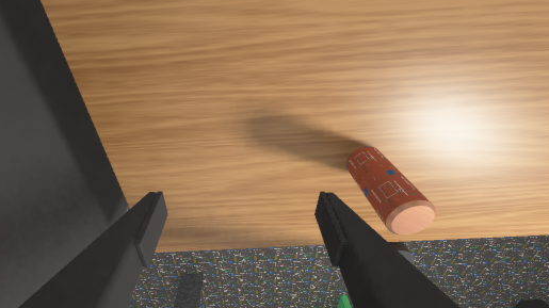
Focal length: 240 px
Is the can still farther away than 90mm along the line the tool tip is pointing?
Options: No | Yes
Yes
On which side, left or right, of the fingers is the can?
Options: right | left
right
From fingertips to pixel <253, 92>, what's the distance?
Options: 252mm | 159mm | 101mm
252mm
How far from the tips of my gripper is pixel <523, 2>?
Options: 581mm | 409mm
409mm
